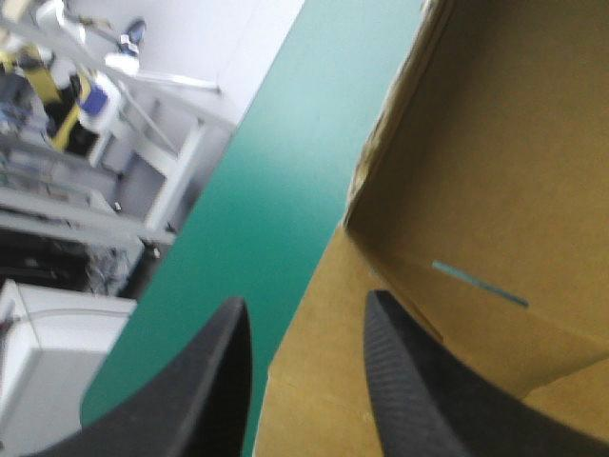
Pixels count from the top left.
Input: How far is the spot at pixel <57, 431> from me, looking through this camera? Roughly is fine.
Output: Approx. 2.21 metres
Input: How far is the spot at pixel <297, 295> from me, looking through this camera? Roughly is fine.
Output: Approx. 0.47 metres
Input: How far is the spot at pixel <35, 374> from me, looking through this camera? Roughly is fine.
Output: Approx. 2.12 metres
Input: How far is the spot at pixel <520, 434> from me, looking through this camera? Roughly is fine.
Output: Approx. 0.06 metres
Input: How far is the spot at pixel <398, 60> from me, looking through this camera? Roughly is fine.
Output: Approx. 0.47 metres
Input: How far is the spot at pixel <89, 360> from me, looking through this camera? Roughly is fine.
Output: Approx. 2.28 metres
